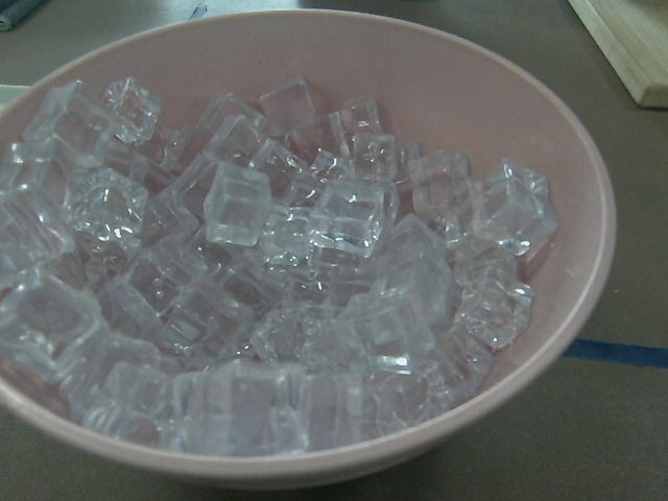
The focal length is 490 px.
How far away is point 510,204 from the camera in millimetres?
165

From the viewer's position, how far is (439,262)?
6.85 inches

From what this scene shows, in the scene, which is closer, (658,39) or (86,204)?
(86,204)

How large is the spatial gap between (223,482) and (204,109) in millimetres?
176

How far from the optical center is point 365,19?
216 mm

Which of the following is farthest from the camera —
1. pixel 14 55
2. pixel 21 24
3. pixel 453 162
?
pixel 21 24

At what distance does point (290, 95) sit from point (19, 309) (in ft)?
0.488

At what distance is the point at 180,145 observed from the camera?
215 millimetres

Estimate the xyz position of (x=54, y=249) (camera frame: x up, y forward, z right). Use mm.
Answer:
(1, 147, -85)

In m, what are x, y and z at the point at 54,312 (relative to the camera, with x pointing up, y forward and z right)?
(-0.016, 0.131, -0.076)

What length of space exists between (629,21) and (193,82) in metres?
0.371

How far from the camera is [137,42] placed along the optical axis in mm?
206

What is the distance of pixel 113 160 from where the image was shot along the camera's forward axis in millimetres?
189

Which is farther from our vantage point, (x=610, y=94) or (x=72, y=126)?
(x=610, y=94)

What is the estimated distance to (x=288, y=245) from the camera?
195 mm

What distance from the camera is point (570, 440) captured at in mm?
189

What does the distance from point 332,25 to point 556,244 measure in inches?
5.44

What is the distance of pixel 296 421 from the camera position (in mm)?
115

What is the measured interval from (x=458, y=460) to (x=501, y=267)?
7.6 cm

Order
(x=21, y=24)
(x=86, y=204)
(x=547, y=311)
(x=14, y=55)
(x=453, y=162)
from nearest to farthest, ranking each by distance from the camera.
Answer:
(x=547, y=311), (x=86, y=204), (x=453, y=162), (x=14, y=55), (x=21, y=24)

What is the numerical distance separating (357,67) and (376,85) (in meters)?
0.012

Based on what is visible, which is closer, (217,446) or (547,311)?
(217,446)

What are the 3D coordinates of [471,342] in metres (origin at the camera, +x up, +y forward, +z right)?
(-0.029, 0.156, 0.044)
